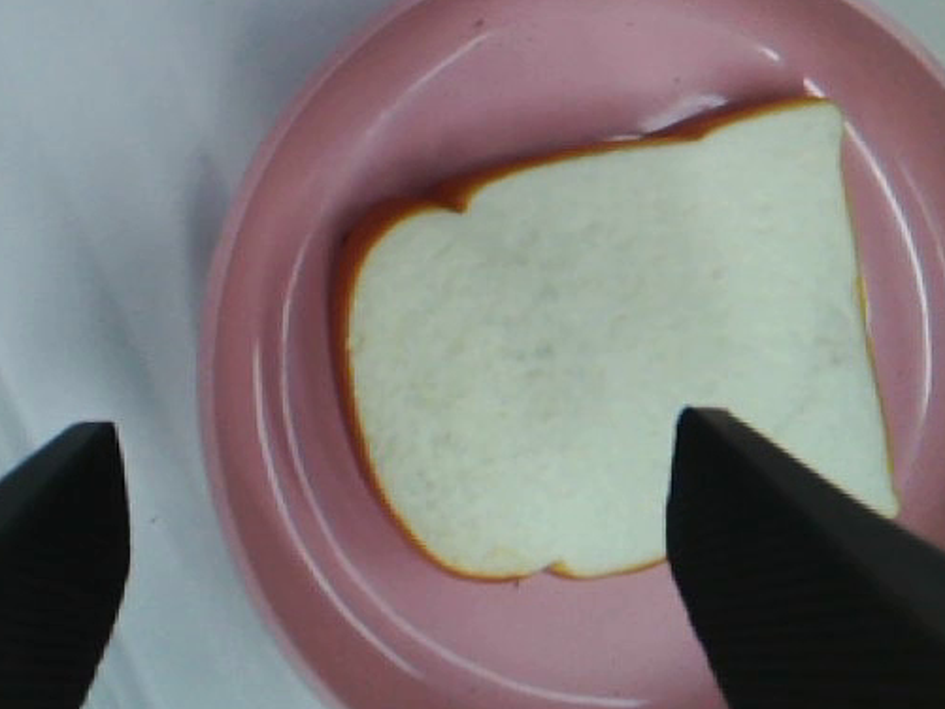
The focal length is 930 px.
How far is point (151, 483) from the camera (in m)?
0.229
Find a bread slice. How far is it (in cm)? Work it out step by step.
Pixel: (536, 315)
Edges: (347, 412), (860, 303)
Apparent size = √((860 − 347)² + (412 − 303)²) = 524 px
Physical size ≈ 12.7 cm
Distance = focal length × physical size ÷ apparent size = 930 × 12.7 ÷ 524 = 22.5 cm
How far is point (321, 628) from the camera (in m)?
0.220
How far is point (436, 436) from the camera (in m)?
0.215
